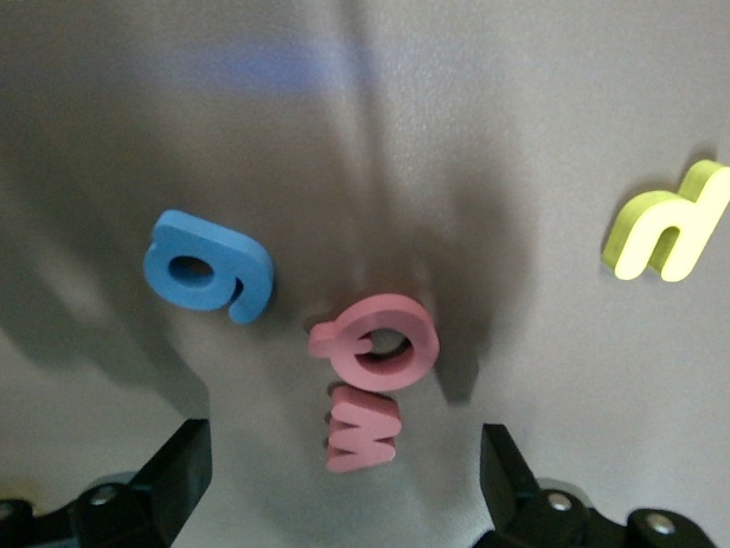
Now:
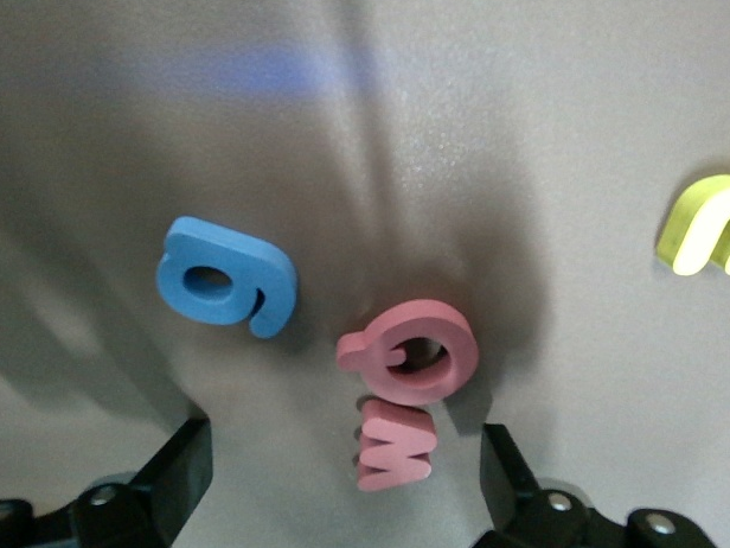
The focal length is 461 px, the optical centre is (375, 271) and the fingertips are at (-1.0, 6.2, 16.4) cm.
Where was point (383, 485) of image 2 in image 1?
[350, 467]
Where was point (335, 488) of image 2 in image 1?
[307, 469]
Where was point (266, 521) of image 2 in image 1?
[241, 501]
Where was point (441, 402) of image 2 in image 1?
[405, 390]
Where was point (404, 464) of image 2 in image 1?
[370, 447]
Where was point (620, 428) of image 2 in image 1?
[573, 421]
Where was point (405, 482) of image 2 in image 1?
[371, 464]
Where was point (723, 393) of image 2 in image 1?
[665, 389]
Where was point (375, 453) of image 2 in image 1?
[344, 436]
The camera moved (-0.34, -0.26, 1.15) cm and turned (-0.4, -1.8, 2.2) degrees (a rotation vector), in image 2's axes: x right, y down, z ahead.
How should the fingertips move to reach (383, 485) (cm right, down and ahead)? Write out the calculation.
Same point in image 1: (350, 467)
Lens distortion: small
Corrected for the turn = (350, 467) rotated by (0.4, 1.8, -2.2) degrees = (372, 464)
Shift in y = 464 - 485 = -21 px
Pixels from centre = 464 - 271 = 193 px
Depth = (focal length * move down - pixels from centre * move ahead) / shift = (461 * (-0.26) - 193 * 1.15) / (-21) = (-119.86 - 221.95) / (-21) = -341.81 / (-21) = 16.3 cm
Right of the camera = (x - centre x) * depth / focal length = (383 - 375) * 16.3 / 461 = 0.3 cm
Down from the camera = (y - centre y) * depth / focal length = (485 - 271) * 16.3 / 461 = 7.6 cm
Offset = (right, down, depth) - fingertips = (0.3, 7.6, 16.3) - (-1.0, 6.2, 16.4) = (1.3, 1.4, -0.1) cm
Is that point where the fingertips would close? maybe
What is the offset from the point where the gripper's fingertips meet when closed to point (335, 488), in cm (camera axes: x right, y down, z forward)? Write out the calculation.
Same point in image 1: (307, 469)
Lens distortion: small
Corrected for the turn = (307, 469) rotated by (0.4, 1.8, -2.2) degrees = (329, 467)
Shift in y = 467 - 488 = -21 px
Pixels from centre = 467 - 271 = 196 px
Depth = (focal length * move down - pixels from centre * move ahead) / shift = (461 * (-0.26) - 196 * 1.15) / (-21) = (-119.86 - 225.4) / (-21) = -345.26 / (-21) = 16.4 cm
Right of the camera = (x - centre x) * depth / focal length = (335 - 375) * 16.4 / 461 = -1.4 cm
Down from the camera = (y - centre y) * depth / focal length = (488 - 271) * 16.4 / 461 = 7.7 cm
Offset = (right, down, depth) - fingertips = (-1.4, 7.7, 16.4) - (-1.0, 6.2, 16.4) = (-0.4, 1.5, 0.0) cm
Is that point where the fingertips would close? maybe
